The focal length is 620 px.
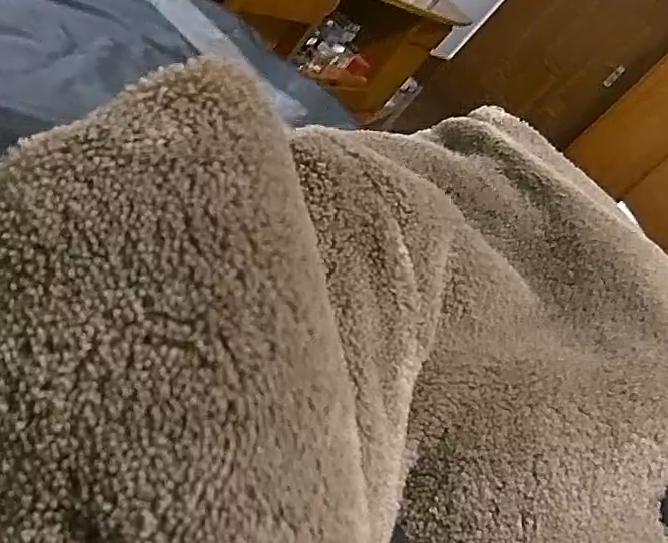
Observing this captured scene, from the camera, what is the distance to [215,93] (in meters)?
0.09

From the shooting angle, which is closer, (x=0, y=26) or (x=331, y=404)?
(x=331, y=404)

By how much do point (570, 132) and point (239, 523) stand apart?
3.59m

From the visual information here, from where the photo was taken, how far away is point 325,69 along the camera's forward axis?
1868 mm

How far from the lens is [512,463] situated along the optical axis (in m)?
0.13

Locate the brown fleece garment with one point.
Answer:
(496, 348)

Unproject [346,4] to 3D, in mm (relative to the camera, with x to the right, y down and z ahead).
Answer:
(68, -888, 1921)

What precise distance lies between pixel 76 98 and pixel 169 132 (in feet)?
0.86

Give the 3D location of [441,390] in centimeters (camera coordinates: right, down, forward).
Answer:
(2.5, 2.7, 14.1)

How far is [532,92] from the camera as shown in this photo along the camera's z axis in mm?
3359

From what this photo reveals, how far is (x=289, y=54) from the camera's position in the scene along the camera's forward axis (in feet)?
5.24

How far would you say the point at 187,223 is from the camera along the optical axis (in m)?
0.08

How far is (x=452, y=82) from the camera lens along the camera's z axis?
141.50 inches

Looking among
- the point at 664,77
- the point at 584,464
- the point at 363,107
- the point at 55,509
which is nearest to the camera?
the point at 55,509

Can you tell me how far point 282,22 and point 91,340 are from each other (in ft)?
5.03

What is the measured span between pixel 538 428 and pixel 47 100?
0.28 m

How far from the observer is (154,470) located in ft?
0.22

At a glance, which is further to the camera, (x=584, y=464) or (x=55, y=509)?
(x=584, y=464)
